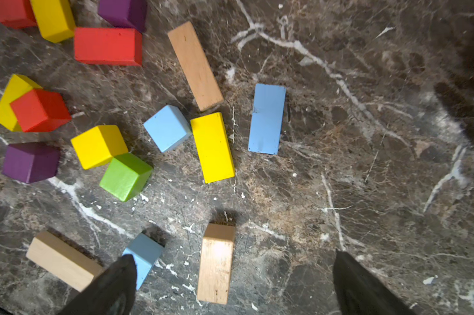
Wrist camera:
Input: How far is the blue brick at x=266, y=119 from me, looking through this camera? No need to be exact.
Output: 20 centimeters
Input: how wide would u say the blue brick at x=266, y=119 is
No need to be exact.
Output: 3 centimeters
